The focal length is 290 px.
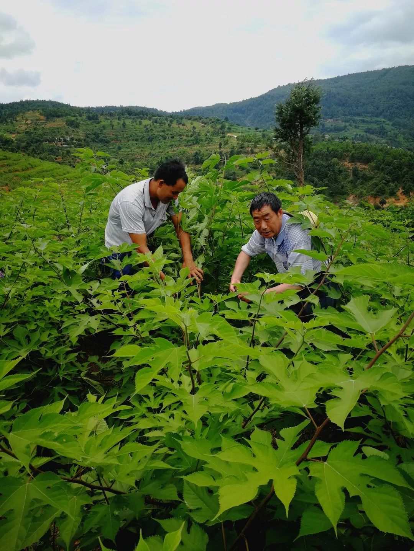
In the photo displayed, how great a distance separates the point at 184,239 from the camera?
2.92 m

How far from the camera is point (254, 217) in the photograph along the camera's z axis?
112 inches

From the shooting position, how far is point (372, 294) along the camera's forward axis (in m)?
2.34

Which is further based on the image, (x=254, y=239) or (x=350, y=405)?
(x=254, y=239)

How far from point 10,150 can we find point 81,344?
65.0 metres

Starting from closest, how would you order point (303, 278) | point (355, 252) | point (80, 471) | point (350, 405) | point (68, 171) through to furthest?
point (350, 405)
point (80, 471)
point (303, 278)
point (355, 252)
point (68, 171)

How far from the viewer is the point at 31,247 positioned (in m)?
2.33

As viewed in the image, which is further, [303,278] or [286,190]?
[286,190]

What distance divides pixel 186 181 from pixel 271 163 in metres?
0.87

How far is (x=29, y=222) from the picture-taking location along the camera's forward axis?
3.20 metres

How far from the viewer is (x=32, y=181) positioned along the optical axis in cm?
314

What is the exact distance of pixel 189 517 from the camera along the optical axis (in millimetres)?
1050

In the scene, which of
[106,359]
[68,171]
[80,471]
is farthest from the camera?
[68,171]

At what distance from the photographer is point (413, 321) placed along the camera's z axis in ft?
3.59

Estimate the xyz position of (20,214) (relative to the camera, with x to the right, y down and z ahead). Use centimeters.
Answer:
(-241, -78, 376)

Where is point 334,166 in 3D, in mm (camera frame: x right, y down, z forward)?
(22460, -19160, 51188)

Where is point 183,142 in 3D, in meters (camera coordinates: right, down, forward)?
(-6.19, -35.47, 77.81)

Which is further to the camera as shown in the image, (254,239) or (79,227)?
(79,227)

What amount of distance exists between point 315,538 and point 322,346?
656mm

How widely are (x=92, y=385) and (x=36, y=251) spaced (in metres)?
1.15

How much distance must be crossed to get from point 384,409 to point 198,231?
2.12 m

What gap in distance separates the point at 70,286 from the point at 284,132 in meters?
31.2

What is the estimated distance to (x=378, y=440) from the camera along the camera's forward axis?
131 cm
